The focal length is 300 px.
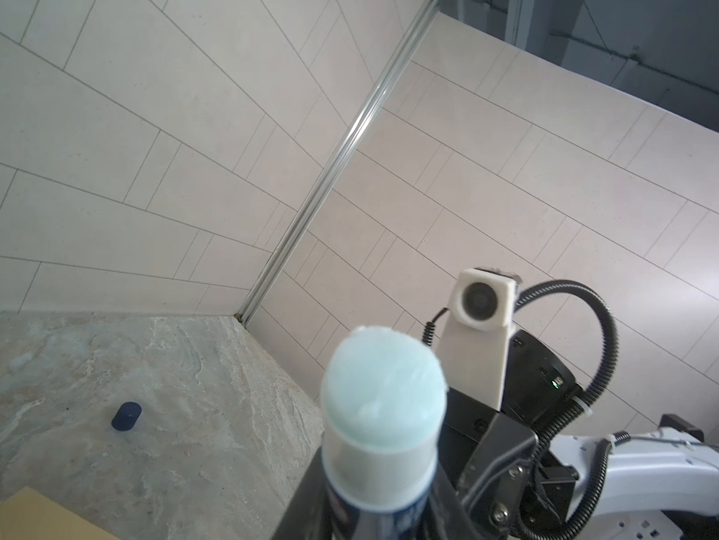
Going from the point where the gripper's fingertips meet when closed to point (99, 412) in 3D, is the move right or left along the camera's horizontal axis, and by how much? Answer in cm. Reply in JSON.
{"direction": "left", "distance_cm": 35.1}

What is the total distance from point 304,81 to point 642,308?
821 millimetres

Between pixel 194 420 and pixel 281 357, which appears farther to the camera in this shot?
pixel 281 357

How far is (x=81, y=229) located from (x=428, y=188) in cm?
68.9

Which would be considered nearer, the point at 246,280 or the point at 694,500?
the point at 694,500

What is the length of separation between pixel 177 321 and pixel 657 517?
2.652 feet

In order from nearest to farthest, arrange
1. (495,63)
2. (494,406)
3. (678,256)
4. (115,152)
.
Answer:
(494,406) < (115,152) < (678,256) < (495,63)

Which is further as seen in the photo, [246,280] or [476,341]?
[246,280]

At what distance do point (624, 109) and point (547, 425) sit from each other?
0.74 m

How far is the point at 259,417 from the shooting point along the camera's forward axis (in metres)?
0.58

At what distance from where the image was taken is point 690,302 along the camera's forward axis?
556 mm

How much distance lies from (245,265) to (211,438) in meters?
0.44

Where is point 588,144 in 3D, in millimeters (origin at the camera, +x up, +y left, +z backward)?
(256, -503, -659)

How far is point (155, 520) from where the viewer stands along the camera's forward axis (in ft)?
1.10

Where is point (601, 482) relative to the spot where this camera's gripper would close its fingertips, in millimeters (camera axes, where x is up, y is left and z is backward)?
(-109, -200, -143)

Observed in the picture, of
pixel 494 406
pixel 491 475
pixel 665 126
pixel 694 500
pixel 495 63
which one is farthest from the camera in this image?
pixel 495 63

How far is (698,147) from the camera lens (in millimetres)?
589

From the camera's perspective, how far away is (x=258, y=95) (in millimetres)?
609

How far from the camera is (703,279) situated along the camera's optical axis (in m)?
0.56

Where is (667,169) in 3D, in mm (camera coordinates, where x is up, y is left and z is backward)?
(189, -626, -602)

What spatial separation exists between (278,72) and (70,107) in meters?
0.34

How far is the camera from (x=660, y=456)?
0.26m

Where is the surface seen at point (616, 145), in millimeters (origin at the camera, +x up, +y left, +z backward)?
(247, -551, -640)

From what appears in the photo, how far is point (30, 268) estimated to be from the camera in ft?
1.56

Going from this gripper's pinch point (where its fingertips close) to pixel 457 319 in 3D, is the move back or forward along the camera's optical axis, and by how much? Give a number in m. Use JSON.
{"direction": "forward", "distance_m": 0.104}

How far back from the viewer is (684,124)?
0.60 meters

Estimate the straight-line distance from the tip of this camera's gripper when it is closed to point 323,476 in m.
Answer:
0.02
